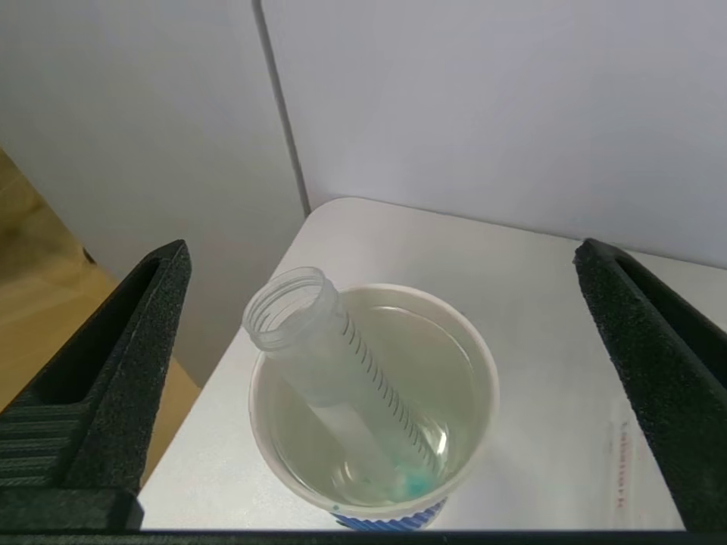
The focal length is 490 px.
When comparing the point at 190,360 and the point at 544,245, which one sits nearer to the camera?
the point at 544,245

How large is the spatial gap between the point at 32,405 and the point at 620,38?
0.251 metres

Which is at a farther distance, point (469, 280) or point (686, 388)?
point (469, 280)

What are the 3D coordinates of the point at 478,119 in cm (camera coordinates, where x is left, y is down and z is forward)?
(-6.4, -8.5, 27.5)

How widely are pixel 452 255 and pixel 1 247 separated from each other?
164.2 centimetres

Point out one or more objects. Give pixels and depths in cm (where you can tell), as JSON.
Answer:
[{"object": "blue-banded white paper cup", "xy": [453, 374], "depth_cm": 17.9}, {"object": "emptied clear plastic test tube", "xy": [332, 364]}]

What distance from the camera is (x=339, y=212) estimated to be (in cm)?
35.3

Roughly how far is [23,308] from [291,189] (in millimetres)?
1277

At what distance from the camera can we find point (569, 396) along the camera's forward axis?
262mm

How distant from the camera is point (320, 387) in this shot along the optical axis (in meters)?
0.182

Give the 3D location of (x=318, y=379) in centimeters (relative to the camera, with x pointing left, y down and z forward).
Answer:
(1.7, 4.0, 18.4)

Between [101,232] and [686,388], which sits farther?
[101,232]

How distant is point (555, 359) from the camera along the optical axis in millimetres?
276

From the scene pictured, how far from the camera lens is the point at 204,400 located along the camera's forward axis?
282 millimetres

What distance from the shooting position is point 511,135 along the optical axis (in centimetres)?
27.5

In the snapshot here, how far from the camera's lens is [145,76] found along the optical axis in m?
0.369

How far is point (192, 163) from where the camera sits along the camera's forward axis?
42.7 centimetres

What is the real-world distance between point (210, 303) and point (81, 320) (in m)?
0.790
